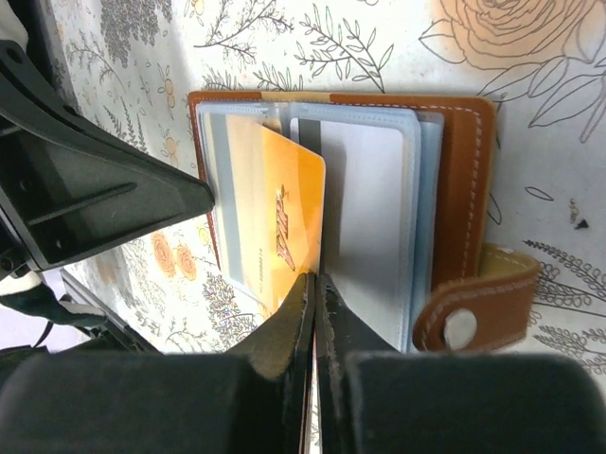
Pick the farther one: the point at column 95, row 78 or the point at column 212, row 184. The point at column 95, row 78.
Is the point at column 77, row 94 farther from the camera than the point at column 54, row 209, or is it the other way around? The point at column 77, row 94.
Measure the straight-line distance from the point at column 461, row 119 to the point at column 567, row 130. 0.025 m.
i need the depth for the point at column 567, row 130 0.096 m.
How much distance separates the camera from the point at column 461, row 119? 0.106 m.
I want to know how far the point at column 119, row 337 is from the camera. 0.488 m.
need distance the point at column 95, row 78 to the point at column 119, row 337 0.297 m.
Let me check the distance from the point at column 77, row 94 to the point at column 212, row 184. 0.259 m.
